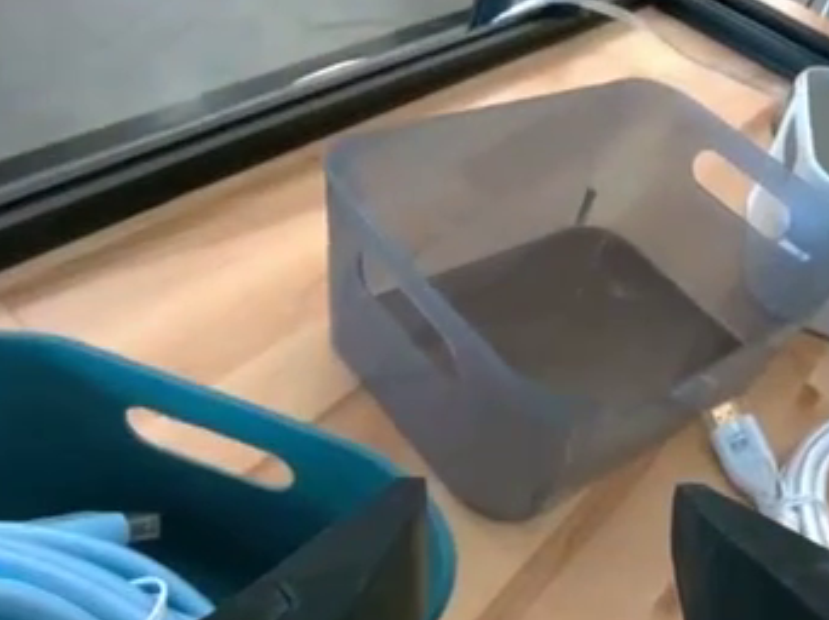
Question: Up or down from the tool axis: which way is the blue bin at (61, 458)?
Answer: Down

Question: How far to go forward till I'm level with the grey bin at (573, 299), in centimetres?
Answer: 27.8 cm

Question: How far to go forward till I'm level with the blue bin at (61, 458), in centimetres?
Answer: 9.8 cm

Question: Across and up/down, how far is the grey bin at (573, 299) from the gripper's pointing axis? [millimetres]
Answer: Right by 34 mm, then down by 39 mm

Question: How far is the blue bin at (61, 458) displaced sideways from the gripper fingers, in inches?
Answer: Left by 4.9 in

